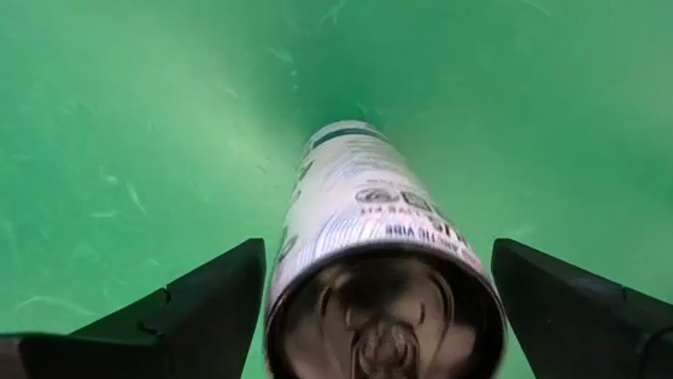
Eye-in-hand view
Taking point (x=509, y=297) as the reference, how far behind it is point (x=536, y=159) in depth? (in meters) Round it. Use a full sentence. Relative to the camera, point (x=536, y=159) is deeper than point (x=509, y=297) by 0.14 metres.
Give me the range from the camera to point (x=44, y=191). (in meters) Round it. Use a full sentence. The camera's distance to point (x=44, y=191) comes out to 0.24 metres.
How far off is point (x=78, y=290) from point (x=44, y=191)? (in meters) Round it. Use a full sentence. Point (x=44, y=191) and point (x=78, y=290) are 0.07 metres apart.
Next, the distance between point (x=661, y=127) and point (x=92, y=184). (in meters) Round it. Use a full sentence. Taking depth into account, point (x=661, y=127) and point (x=92, y=184) are 0.35 metres apart.
